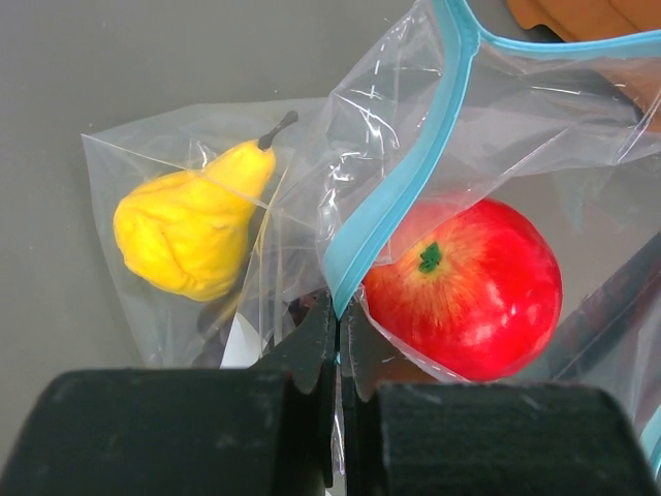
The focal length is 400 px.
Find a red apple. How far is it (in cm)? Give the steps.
Location: (471, 297)
Edge pixels: (429, 233), (518, 370)
Apparent size = √((518 − 429)² + (370 − 233)²) = 163 px
Physical size ≈ 6.4 cm
Distance from the camera = focal length × physical size / apparent size = 400 × 6.4 / 163 = 15.7 cm
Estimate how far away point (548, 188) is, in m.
0.305
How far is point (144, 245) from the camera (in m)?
0.174
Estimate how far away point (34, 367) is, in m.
0.202
